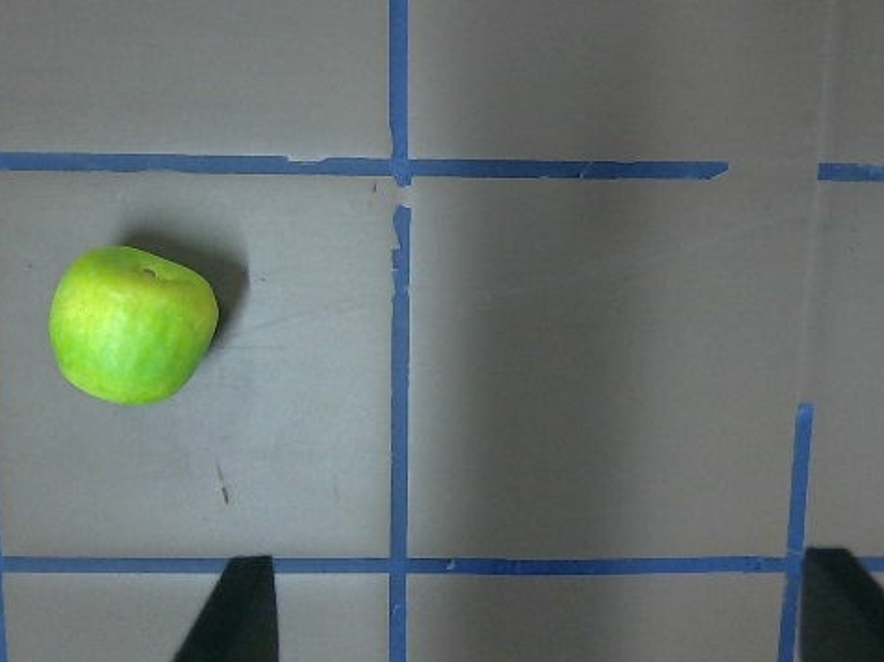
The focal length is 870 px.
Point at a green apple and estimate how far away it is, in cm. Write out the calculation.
Pixel: (134, 314)
Endpoints: (54, 299), (202, 355)
Apparent size = √((202 - 54)² + (355 - 299)²) = 158 px
Real size ≈ 7.7 cm
Distance from the camera = focal length × real size / apparent size = 870 × 7.7 / 158 = 42.4 cm
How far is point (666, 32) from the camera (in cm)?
47.7
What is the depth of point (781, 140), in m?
0.489
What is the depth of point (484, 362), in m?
0.510
